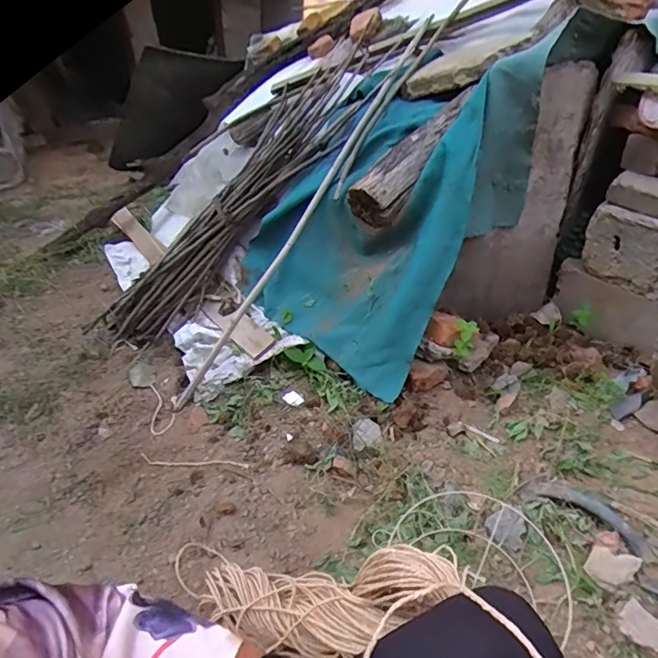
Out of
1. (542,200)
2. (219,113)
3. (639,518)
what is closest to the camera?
(639,518)

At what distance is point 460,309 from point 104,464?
40.93 inches

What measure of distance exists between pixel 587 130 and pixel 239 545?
1.319m

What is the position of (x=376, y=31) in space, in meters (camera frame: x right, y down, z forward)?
(0.173, -1.084, 1.744)

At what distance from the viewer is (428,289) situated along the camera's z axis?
1230 millimetres

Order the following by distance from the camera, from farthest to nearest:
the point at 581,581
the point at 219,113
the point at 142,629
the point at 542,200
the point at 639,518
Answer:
1. the point at 219,113
2. the point at 542,200
3. the point at 639,518
4. the point at 581,581
5. the point at 142,629

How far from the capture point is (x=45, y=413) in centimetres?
135.8

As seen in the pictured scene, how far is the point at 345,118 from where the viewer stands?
1.497 m

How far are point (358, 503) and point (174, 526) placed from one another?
1.283ft

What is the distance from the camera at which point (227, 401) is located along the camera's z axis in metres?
1.296

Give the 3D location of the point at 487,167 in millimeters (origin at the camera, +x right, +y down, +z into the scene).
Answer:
(382, -389, 1156)

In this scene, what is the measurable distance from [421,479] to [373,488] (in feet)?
0.345

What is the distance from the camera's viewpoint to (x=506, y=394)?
1.246m

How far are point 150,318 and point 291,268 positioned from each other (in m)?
0.506

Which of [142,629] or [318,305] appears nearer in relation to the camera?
[142,629]

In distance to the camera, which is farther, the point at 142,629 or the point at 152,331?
the point at 152,331

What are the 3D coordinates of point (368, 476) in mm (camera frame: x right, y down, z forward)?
(87, 327, 1060)

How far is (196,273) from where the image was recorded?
1.526 meters

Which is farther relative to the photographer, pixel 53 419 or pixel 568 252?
pixel 568 252

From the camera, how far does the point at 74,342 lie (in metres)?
1.606

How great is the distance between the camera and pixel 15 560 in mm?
1056

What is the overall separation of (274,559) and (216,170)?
1.400 meters

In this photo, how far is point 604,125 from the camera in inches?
49.77
